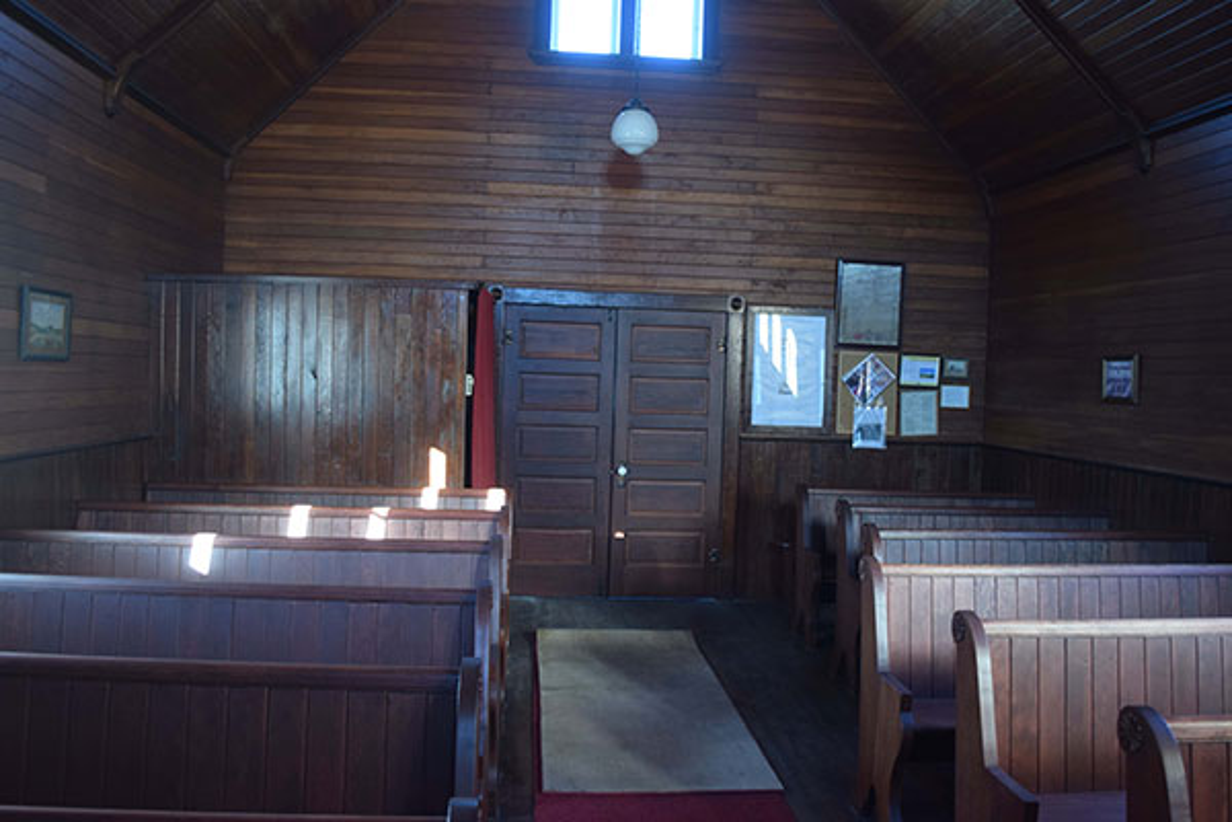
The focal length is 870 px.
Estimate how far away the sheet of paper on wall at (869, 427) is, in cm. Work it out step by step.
Edge pixels: (869, 405), (869, 449)
Real size ≈ 35.8 cm
Apparent size = 449 − 405 = 44 px
Distance = focal length × real size / apparent size = 870 × 35.8 / 44 = 707.9 cm
